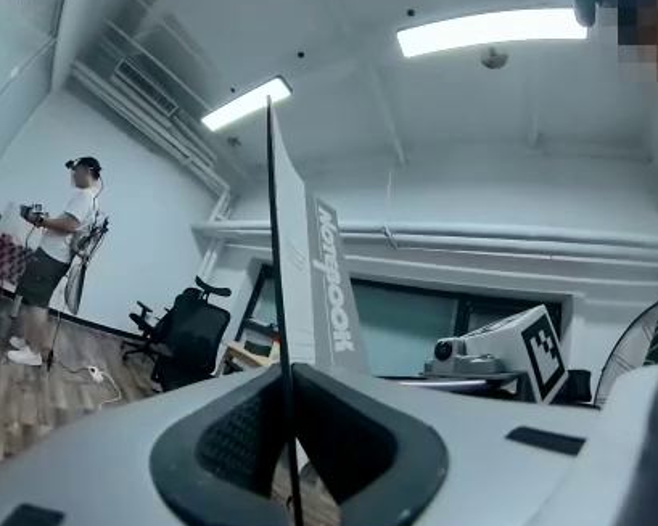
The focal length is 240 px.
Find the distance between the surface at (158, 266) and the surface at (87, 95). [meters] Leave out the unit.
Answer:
2.53
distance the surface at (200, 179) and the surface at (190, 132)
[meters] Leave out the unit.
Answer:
0.86
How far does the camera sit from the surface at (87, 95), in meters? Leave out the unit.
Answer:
1.68
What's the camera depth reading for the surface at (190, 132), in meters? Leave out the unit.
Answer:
2.67
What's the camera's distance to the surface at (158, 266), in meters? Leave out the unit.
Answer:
2.88
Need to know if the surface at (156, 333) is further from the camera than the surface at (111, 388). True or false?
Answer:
true
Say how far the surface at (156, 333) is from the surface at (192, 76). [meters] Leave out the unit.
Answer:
3.11
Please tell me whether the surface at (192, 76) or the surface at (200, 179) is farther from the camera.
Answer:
surface at (200, 179)
